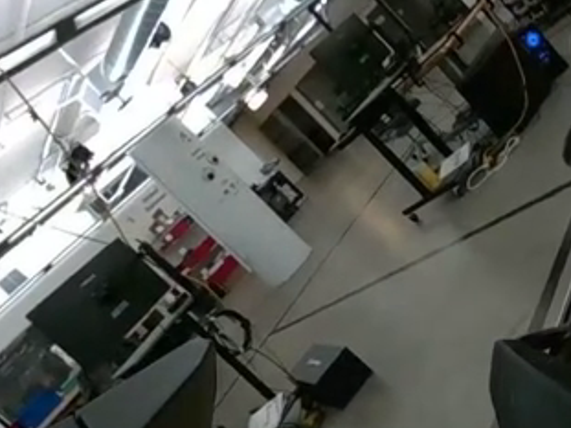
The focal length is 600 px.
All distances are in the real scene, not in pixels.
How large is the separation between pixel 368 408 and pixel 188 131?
313.8cm

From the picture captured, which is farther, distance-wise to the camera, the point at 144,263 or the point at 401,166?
the point at 401,166

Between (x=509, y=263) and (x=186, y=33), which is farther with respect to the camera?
(x=186, y=33)

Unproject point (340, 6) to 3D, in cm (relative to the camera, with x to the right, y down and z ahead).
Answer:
(48.4, -179.2, 528.8)

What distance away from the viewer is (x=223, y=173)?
5.301 meters

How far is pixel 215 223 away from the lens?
5.277 metres

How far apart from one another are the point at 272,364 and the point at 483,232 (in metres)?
1.724

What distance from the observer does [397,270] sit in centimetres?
419.5

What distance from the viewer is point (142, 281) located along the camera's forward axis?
333.6 centimetres

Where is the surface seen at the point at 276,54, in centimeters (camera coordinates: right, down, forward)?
(-7.5, -140.7, 539.5)

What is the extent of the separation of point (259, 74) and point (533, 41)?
2.277 m

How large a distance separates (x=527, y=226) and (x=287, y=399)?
168.5 centimetres

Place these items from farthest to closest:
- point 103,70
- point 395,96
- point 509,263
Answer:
point 103,70 > point 395,96 > point 509,263

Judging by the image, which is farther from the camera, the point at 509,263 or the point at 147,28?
the point at 147,28

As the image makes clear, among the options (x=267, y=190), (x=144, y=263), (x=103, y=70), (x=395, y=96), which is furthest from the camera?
(x=267, y=190)

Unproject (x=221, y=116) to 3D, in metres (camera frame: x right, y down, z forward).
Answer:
(-0.566, -0.858, 5.400)

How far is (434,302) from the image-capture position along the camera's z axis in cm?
332.9

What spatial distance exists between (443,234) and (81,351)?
2.437 metres

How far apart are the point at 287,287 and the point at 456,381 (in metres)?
3.156

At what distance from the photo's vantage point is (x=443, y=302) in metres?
3.242

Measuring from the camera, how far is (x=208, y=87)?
5.303 m

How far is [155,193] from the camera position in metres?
5.325

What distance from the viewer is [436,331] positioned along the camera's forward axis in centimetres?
304.1
